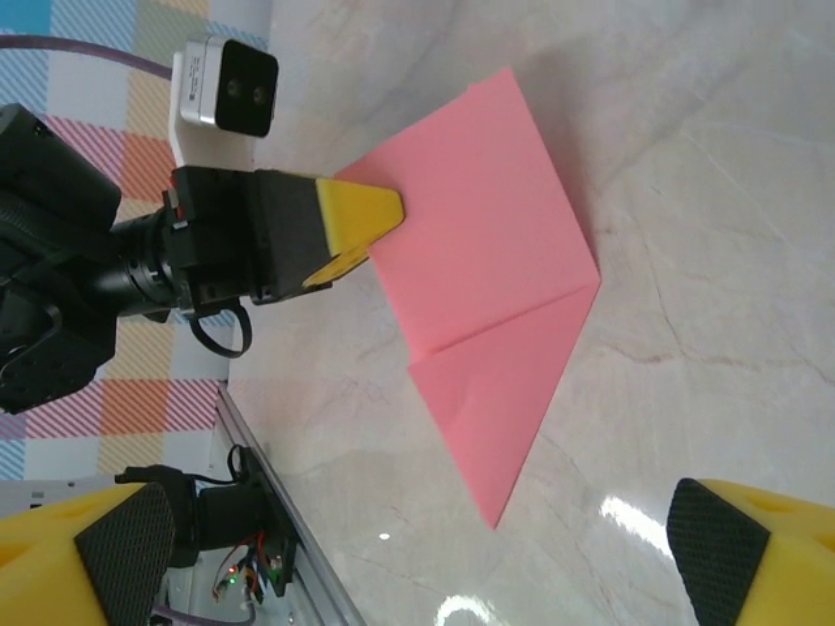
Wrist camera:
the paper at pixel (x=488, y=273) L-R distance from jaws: Right: 32 mm
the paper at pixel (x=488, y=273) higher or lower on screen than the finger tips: Higher
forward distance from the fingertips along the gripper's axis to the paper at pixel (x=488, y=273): 143 mm
